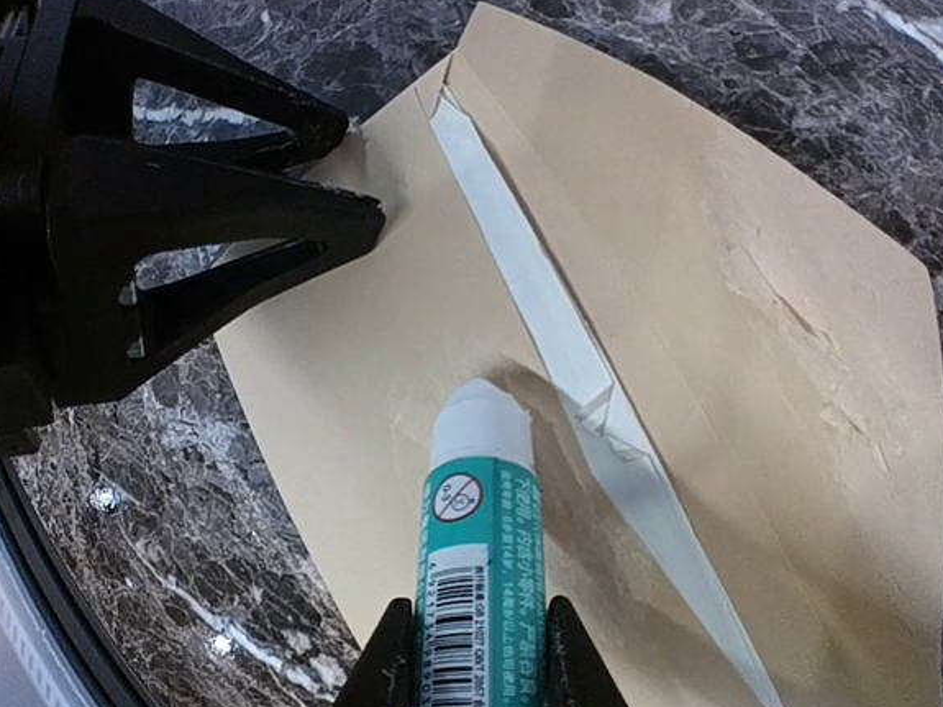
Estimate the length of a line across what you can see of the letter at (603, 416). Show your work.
Real size ≈ 1.3 cm
Edges: (576, 430), (630, 403)
Size in pixels = √((630 - 576)² + (430 - 403)²) = 60 px
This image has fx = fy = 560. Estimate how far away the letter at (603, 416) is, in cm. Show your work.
Distance from the camera = focal length × real size / size in pixels = 560 × 1.3 / 60 = 12.1 cm
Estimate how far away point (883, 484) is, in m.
0.094
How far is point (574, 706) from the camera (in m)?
0.060
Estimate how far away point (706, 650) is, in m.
0.103
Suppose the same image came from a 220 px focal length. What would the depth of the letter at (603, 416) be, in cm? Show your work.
Distance from the camera = focal length × real size / size in pixels = 220 × 1.3 / 60 = 4.8 cm
